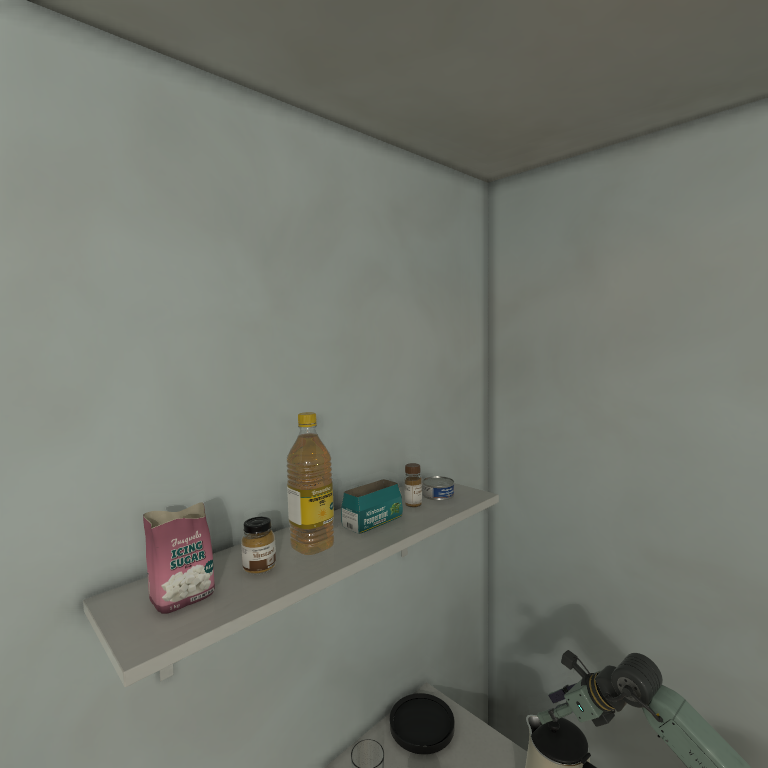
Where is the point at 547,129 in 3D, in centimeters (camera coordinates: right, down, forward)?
(40.7, -63.4, 112.6)

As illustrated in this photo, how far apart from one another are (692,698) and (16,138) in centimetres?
189.6

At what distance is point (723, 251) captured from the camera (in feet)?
3.53

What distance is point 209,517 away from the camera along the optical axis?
2.966 ft

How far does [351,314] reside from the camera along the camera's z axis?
113.1 centimetres

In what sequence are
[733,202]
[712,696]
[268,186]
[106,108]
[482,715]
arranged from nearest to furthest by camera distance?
[106,108]
[268,186]
[733,202]
[712,696]
[482,715]

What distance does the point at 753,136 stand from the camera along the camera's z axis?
1019 millimetres

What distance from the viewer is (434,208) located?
1.33m

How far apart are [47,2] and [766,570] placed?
1.77 metres

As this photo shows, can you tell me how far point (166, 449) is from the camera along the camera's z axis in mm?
839

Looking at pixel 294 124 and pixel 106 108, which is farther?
pixel 294 124

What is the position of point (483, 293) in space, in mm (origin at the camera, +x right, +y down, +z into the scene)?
(336, -306, 1527)

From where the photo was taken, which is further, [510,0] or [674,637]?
[674,637]

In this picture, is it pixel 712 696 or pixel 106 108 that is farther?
pixel 712 696

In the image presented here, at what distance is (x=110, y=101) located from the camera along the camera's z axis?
0.75m

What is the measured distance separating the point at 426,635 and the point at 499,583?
1.152 ft

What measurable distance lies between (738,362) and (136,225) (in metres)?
1.32

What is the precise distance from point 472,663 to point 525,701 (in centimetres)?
21.5

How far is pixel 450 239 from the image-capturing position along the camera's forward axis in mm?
1388

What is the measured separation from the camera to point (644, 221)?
3.899ft

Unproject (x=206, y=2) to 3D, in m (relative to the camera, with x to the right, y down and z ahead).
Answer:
(-0.266, -0.572, 0.678)

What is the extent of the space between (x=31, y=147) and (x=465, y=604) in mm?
1634

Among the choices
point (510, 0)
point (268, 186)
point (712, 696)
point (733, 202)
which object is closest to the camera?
point (510, 0)
